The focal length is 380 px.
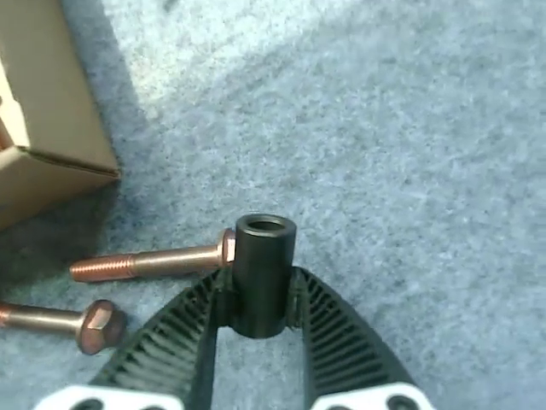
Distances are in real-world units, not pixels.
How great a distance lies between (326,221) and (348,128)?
0.122 ft

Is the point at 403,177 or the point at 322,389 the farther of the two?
the point at 403,177

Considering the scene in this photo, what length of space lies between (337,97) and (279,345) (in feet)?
0.324

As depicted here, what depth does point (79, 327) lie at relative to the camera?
144 mm

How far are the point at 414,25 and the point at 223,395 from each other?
0.161 meters

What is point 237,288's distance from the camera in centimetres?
11.6

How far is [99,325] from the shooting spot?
5.68 inches

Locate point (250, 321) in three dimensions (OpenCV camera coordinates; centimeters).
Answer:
(-1.0, 3.5, 11.6)

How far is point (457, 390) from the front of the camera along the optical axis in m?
0.141

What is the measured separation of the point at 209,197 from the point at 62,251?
0.067 meters

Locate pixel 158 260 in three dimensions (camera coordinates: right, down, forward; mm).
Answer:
(-47, 21, 147)

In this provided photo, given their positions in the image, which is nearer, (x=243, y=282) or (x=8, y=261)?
(x=243, y=282)

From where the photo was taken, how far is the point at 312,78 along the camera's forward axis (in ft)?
0.498

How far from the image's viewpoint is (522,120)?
5.58 inches

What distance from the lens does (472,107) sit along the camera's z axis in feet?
0.473

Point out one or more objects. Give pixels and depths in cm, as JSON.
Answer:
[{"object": "bolt", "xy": [154, 260], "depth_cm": 14.7}]

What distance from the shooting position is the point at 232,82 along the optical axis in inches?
6.14

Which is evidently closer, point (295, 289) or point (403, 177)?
point (295, 289)
